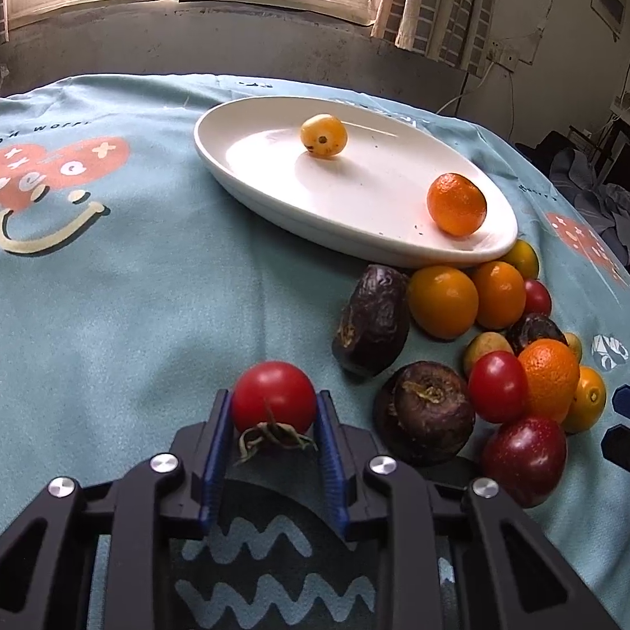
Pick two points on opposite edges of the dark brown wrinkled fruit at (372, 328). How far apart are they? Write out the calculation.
Actual size ≈ 4.4 cm
Endpoints: (357, 375), (393, 268)
Size in pixels = √((393 - 357)² + (375 - 268)²) = 113 px
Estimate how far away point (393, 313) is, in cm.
12.1
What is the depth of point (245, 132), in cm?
26.5
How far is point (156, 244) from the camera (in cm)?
17.0
